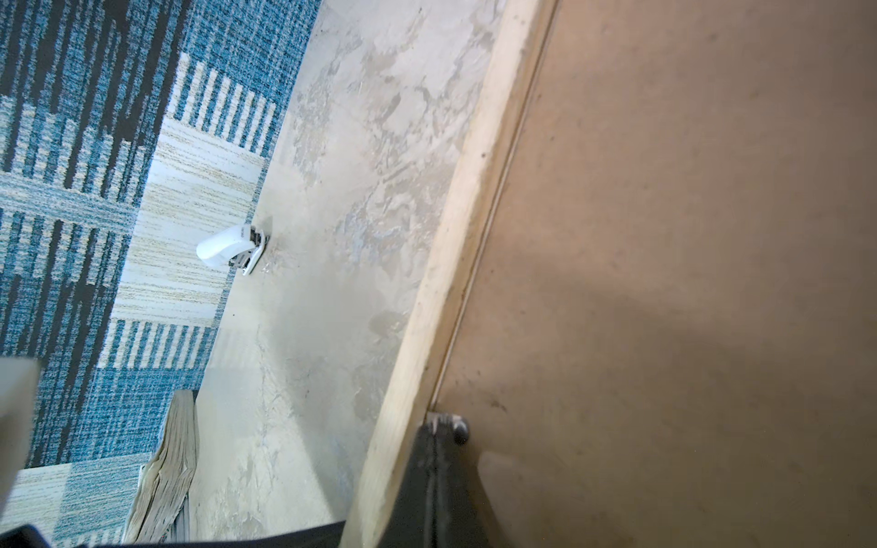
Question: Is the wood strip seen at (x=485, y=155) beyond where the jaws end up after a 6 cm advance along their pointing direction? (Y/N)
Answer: N

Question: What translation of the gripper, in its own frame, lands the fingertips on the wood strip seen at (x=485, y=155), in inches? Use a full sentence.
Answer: The fingertips will meet the wood strip seen at (x=485, y=155) after a gripper-frame move of 0.8 in to the right, 2.9 in up and 1.9 in forward.

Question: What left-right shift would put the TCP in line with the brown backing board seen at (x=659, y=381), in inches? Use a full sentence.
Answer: Lining my fingers up with the brown backing board seen at (x=659, y=381) takes a sideways move of 2.0 in to the right.

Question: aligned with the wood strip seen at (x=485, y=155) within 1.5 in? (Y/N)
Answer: N

